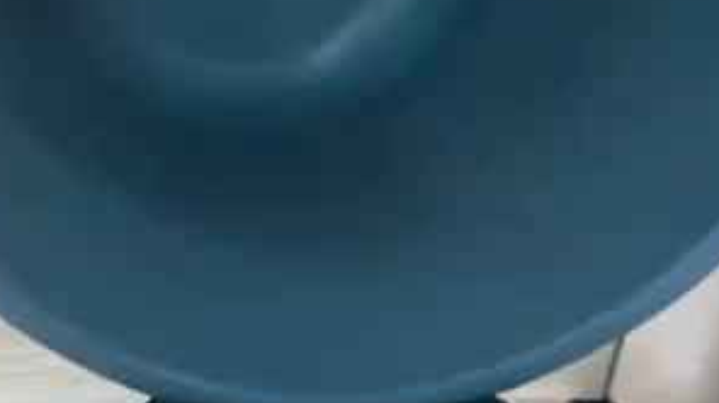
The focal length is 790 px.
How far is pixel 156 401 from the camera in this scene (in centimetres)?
7.5

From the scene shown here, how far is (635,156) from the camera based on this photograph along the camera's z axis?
0.092 meters

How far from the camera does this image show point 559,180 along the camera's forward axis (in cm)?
9.8

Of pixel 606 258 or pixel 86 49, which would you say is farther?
pixel 86 49

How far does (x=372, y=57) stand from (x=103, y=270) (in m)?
0.083

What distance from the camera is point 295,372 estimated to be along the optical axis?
0.076 meters

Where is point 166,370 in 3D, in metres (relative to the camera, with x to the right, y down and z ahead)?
(-0.018, 0.015, 0.070)

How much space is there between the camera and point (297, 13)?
148 millimetres

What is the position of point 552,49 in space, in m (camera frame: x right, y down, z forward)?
(0.026, -0.021, 0.117)

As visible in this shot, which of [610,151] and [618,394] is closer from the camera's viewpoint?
[610,151]

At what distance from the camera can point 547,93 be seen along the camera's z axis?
4.44 inches

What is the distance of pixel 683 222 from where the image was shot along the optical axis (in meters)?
0.081

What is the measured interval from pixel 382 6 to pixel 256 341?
87mm

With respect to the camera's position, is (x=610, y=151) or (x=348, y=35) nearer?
(x=610, y=151)

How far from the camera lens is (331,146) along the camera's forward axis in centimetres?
13.6

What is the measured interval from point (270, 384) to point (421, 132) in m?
0.064

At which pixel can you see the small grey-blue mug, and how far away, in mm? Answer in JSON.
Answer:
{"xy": [326, 57], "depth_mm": 150}

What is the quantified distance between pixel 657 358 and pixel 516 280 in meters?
0.187
